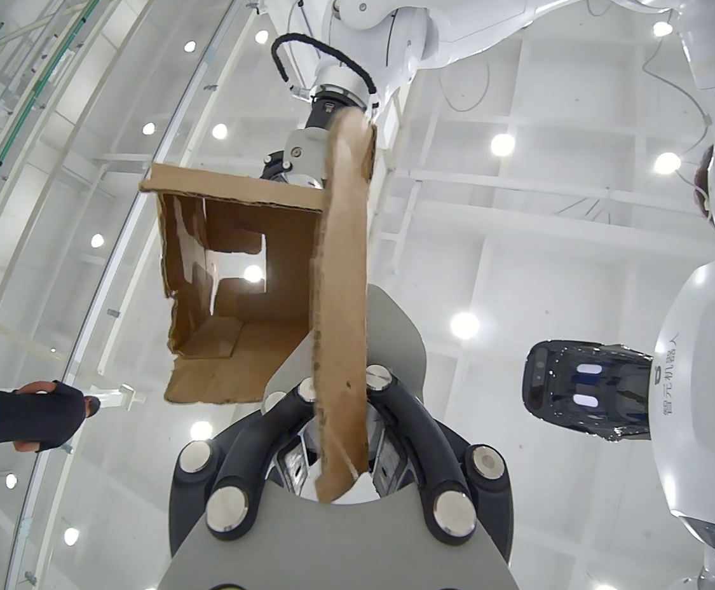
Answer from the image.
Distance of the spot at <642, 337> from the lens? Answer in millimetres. It's about 3123mm away.
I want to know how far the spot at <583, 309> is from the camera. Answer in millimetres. 3282mm from the camera.
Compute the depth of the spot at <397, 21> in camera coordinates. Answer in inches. Roughly 11.1in from the viewpoint.
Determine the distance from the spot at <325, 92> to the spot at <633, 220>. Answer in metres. Approximately 4.428m.
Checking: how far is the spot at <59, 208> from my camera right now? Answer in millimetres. Roughly 4289mm from the viewpoint.
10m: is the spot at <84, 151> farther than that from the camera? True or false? false
